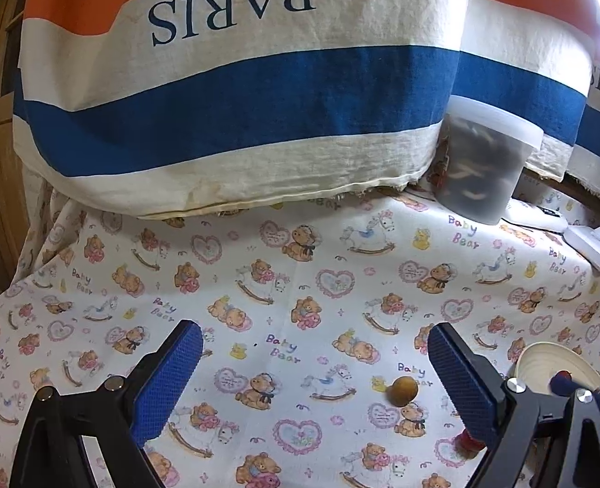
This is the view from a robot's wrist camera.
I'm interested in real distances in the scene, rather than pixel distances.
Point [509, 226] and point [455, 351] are 9 inches apart.
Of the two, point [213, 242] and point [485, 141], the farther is point [213, 242].
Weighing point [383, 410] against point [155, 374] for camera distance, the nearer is point [155, 374].
